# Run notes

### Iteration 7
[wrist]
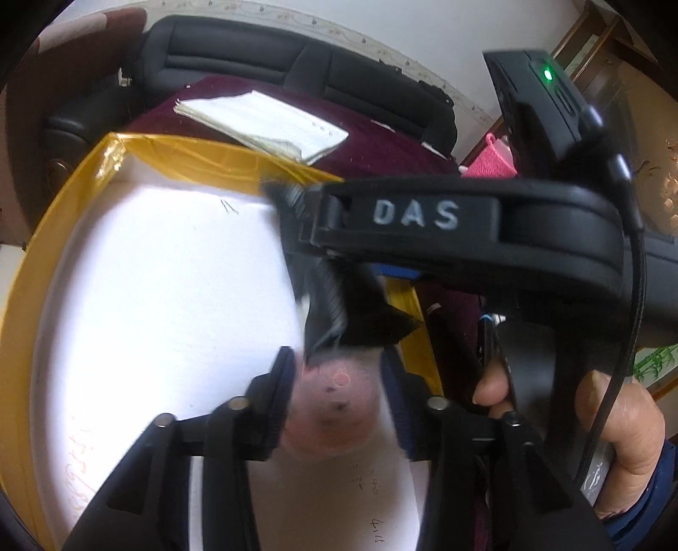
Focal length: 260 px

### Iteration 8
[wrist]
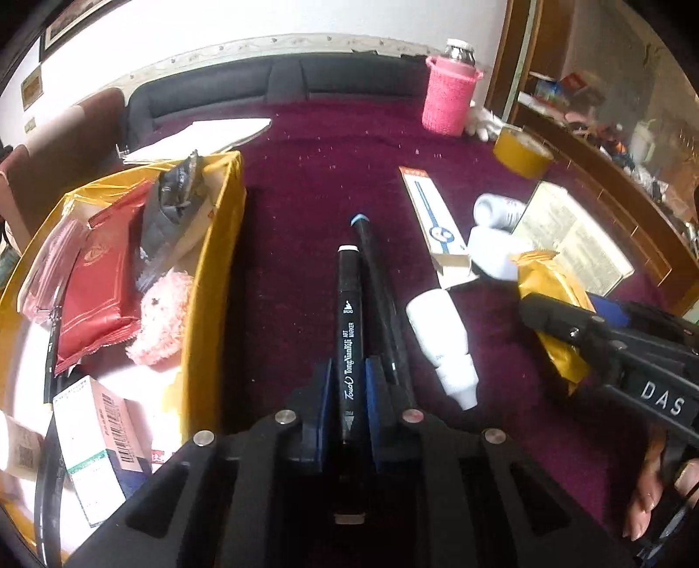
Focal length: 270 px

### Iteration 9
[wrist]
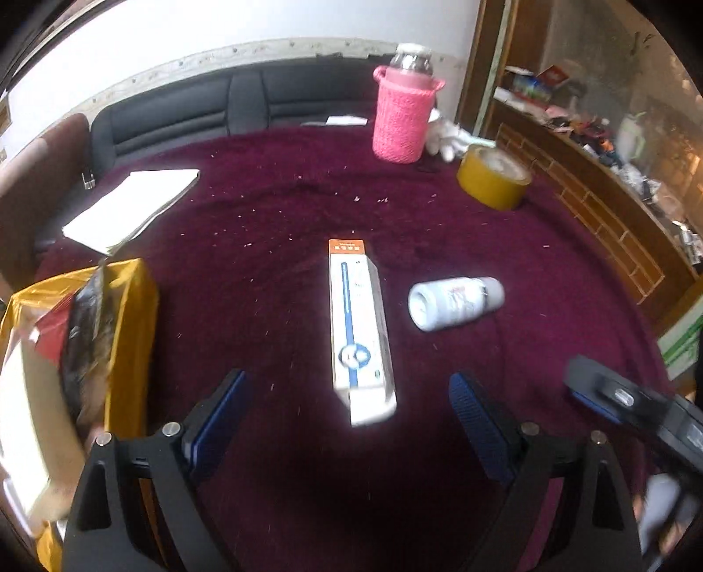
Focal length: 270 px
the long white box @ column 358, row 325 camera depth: 177 mm
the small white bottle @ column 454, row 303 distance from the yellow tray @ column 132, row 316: 233 mm
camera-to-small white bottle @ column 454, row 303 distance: 179 mm
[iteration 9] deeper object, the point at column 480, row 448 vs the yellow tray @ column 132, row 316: the yellow tray @ column 132, row 316
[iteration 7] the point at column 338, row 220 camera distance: 77 mm
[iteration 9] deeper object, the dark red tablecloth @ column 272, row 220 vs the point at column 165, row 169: the point at column 165, row 169
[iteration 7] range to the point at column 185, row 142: 137 mm
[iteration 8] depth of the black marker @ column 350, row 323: 129 mm
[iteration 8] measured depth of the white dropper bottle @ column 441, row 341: 129 mm
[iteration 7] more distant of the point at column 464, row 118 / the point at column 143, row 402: the point at column 464, row 118
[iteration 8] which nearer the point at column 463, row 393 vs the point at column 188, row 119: the point at column 463, row 393
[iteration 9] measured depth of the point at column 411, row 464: 140 mm
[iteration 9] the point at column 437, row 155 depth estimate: 407 mm
